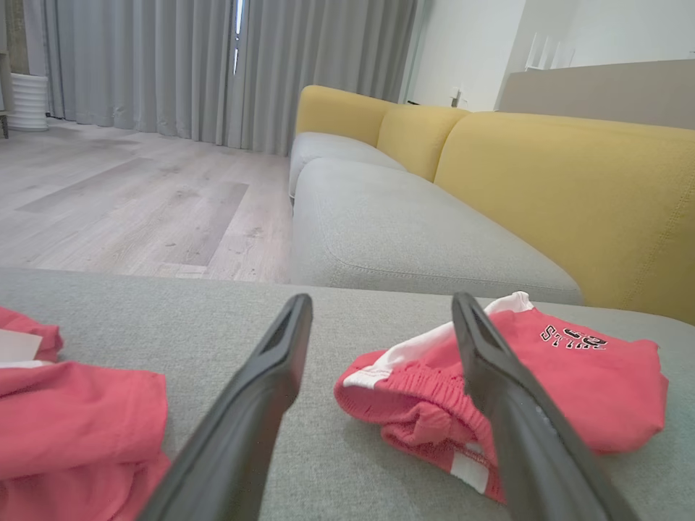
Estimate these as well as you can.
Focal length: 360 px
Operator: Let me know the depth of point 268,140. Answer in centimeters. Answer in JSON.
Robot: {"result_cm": 342.9}
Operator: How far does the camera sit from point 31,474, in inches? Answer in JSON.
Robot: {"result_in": 5.1}
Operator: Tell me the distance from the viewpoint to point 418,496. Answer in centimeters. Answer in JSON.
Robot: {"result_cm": 17.6}
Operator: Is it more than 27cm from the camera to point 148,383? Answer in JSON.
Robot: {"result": false}
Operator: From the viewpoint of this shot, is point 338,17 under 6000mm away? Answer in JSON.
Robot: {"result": true}
